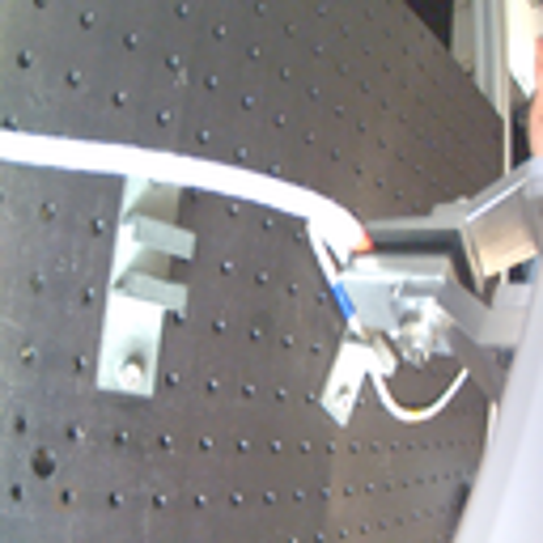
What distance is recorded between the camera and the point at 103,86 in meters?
0.201

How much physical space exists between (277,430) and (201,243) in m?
0.099

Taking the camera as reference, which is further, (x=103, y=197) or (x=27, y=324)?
(x=103, y=197)

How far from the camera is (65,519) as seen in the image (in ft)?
0.613

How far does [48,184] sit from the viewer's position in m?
0.185

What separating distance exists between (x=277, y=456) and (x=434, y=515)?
8.47 inches

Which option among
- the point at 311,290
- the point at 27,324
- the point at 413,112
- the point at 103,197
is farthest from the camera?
the point at 413,112

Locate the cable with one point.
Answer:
[218,184]

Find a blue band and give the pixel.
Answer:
[345,303]

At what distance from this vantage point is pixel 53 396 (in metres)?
0.186

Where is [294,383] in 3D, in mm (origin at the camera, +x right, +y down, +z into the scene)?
(17, 53, 275)

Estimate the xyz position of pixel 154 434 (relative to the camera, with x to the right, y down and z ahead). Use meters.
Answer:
(-0.058, 0.063, 0.217)

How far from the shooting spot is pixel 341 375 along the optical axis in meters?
0.297

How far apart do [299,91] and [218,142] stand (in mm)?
69

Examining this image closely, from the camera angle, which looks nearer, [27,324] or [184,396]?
[27,324]

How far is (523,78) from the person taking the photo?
0.618 m

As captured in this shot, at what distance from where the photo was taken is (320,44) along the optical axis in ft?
0.955

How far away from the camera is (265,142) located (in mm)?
261

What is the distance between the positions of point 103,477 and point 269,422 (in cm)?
10.3
